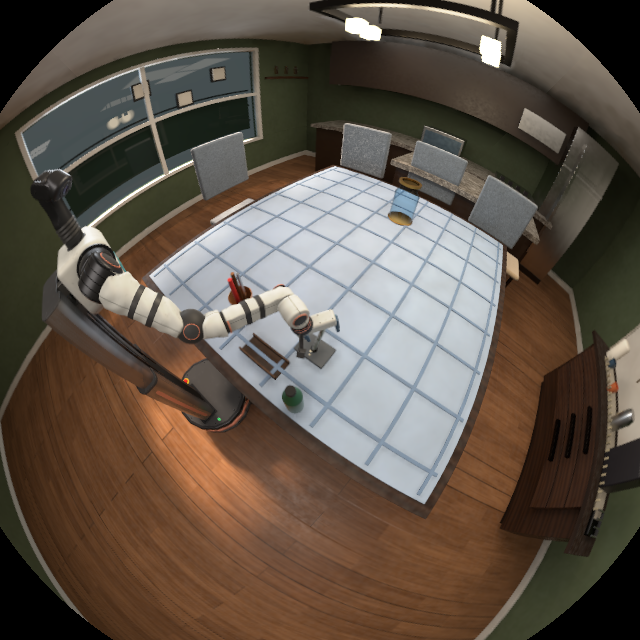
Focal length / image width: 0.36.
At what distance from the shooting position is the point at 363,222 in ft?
4.625

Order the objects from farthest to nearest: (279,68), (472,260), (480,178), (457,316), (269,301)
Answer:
(279,68) → (480,178) → (472,260) → (457,316) → (269,301)

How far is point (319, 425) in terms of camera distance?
0.759 m

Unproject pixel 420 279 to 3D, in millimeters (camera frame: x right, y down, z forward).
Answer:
(549, -221, 1159)

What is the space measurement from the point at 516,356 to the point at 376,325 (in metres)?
1.998

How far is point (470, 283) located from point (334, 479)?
1.513 metres

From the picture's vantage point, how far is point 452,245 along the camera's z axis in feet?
4.479

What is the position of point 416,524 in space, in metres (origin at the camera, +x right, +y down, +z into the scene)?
(0.672, 1.424, 1.045)

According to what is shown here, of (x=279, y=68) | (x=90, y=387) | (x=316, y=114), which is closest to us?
(x=90, y=387)

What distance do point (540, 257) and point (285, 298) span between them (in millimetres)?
3748

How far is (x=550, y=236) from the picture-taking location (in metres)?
1.854

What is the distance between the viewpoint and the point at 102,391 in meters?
1.401

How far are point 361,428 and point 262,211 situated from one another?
1.464 meters

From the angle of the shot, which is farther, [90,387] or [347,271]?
[90,387]

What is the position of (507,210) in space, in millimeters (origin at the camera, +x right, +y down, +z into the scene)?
(1619, -946, 1354)

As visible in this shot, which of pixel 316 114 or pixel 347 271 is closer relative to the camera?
pixel 347 271

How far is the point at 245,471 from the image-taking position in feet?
4.110

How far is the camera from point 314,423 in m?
0.756

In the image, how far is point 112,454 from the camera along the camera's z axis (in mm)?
1124

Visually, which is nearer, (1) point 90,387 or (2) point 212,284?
(2) point 212,284

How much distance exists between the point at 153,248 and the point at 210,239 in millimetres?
1978

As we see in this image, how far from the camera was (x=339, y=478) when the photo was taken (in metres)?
1.262

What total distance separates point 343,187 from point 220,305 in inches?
56.11
